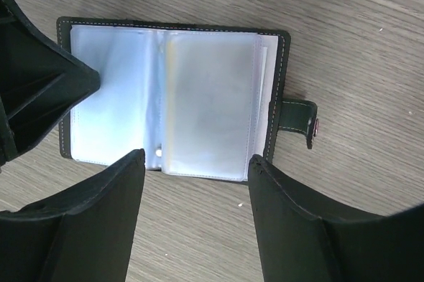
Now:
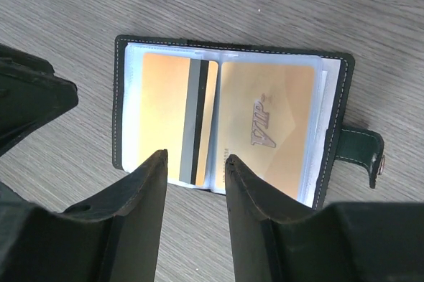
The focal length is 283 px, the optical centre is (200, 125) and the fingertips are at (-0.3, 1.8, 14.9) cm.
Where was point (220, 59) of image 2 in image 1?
[165, 39]
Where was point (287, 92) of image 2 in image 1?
[230, 69]
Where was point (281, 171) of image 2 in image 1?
[230, 146]
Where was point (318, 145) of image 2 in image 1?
[263, 117]
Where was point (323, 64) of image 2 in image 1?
[262, 41]
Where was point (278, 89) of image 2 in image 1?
[222, 67]
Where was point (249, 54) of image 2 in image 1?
[193, 33]
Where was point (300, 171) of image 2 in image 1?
[247, 144]
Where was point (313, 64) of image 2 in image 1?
[254, 41]
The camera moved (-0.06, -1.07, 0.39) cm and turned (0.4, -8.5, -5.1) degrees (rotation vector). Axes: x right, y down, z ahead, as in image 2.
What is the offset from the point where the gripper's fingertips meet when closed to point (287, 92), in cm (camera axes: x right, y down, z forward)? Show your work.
Same point in image 1: (230, 69)
Lens distortion: small
Corrected for the turn = (230, 69) rotated by (-0.4, 8.5, 5.1) degrees = (278, 74)
Shift in y = 74 - 92 = -18 px
Pixels from centre = 74 - 125 = -51 px
Depth = (focal length · move down - pixels from centre · move ahead) / shift = (283 · (-1.07) - (-51) · 0.39) / (-18) = (-302.81 - (-19.89)) / (-18) = -282.92 / (-18) = 15.7 cm
Right of the camera = (x - centre x) · depth / focal length = (287 - 200) · 15.7 / 283 = 4.8 cm
Down from the camera = (y - centre y) · depth / focal length = (92 - 125) · 15.7 / 283 = -1.8 cm
From the fingertips = (right, down, depth) - fingertips = (4.8, -1.8, 15.7) - (-0.3, 1.8, 14.9) = (5.1, -3.6, 0.8) cm
Is that point where the fingertips would close? no
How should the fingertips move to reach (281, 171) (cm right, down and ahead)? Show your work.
Same point in image 1: (230, 146)
Lens distortion: small
Corrected for the turn = (230, 146) rotated by (-0.4, 8.5, 5.1) degrees = (271, 153)
Shift in y = 153 - 171 = -18 px
Pixels from centre = 153 - 125 = 28 px
Depth = (focal length · move down - pixels from centre · move ahead) / shift = (283 · (-1.07) - 28 · 0.39) / (-18) = (-302.81 - 10.92) / (-18) = -313.73 / (-18) = 17.4 cm
Right of the camera = (x - centre x) · depth / focal length = (281 - 200) · 17.4 / 283 = 5.0 cm
Down from the camera = (y - centre y) · depth / focal length = (171 - 125) · 17.4 / 283 = 2.8 cm
From the fingertips = (right, down, depth) - fingertips = (5.0, 2.8, 17.4) - (-0.3, 1.8, 14.9) = (5.3, 1.0, 2.5) cm
Is that point where the fingertips would close? no
